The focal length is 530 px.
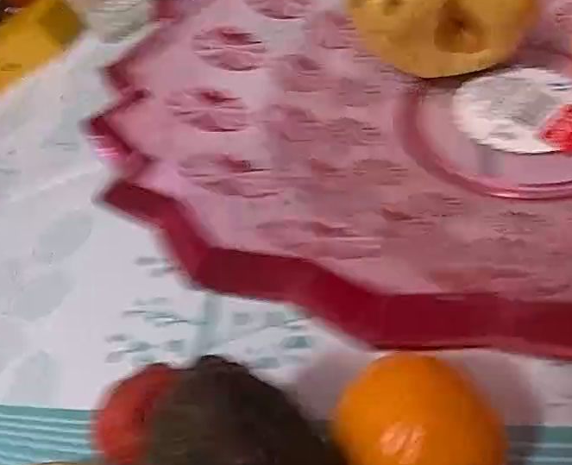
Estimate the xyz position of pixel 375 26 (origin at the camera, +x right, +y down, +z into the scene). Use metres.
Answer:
(0.032, -0.078, 0.183)

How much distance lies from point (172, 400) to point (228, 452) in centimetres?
2.1

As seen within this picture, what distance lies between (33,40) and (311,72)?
0.38m

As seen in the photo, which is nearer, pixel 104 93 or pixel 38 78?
pixel 104 93

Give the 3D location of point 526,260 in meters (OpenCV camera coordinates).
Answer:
(0.056, 0.004, 0.116)

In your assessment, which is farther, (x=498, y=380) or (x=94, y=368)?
(x=94, y=368)

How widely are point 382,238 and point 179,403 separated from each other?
0.206ft

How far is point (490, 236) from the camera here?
0.14 m

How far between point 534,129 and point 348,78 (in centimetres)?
7.9

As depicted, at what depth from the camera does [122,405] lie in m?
0.14

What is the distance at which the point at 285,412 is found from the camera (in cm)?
10.5

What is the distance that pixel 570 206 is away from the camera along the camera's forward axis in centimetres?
15.1

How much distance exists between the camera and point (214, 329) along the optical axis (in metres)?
0.18

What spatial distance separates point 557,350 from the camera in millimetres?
66

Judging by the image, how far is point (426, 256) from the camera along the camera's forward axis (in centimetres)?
11.8

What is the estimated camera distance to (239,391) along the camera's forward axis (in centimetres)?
10.6

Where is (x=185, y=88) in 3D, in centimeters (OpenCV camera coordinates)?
(-3.5, -5.4, 18.6)

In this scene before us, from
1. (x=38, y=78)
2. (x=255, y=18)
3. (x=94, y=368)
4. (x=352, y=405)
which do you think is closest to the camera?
(x=352, y=405)

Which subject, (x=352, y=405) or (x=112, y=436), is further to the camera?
(x=112, y=436)

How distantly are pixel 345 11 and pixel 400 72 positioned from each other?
42 millimetres

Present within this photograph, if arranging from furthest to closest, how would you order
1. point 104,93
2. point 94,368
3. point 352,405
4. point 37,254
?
point 104,93, point 37,254, point 94,368, point 352,405

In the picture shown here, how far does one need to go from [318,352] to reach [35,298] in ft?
0.51

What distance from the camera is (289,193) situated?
149 millimetres
